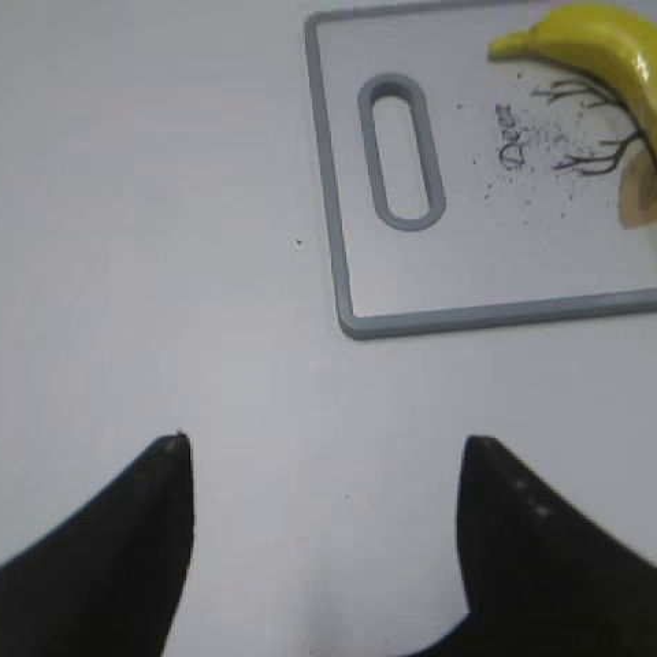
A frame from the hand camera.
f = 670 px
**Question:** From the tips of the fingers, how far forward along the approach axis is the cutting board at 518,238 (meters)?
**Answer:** 0.26 m ahead.

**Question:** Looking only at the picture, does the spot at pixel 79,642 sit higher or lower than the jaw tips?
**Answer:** The spot at pixel 79,642 is lower in the picture.

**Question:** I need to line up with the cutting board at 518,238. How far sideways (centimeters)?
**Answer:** About 11 cm to the right.

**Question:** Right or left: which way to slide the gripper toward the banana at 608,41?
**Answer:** Right!

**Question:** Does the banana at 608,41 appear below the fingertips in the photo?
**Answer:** No.

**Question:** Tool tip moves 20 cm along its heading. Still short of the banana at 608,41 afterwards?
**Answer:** yes

